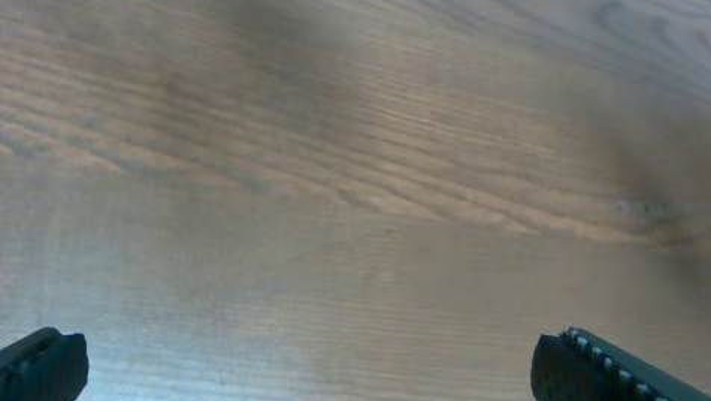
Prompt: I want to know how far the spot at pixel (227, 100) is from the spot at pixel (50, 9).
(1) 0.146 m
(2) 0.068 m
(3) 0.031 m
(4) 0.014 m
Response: 1

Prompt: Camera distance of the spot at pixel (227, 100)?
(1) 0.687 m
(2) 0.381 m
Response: 2

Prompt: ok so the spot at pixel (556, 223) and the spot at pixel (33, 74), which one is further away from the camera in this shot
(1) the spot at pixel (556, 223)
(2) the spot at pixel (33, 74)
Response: 1

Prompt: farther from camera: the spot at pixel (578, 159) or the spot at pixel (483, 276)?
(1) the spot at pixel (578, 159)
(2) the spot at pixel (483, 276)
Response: 1

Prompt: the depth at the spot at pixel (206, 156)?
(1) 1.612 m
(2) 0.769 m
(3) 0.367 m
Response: 3

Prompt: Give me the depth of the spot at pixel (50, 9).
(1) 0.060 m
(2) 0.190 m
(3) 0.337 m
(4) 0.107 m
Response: 3

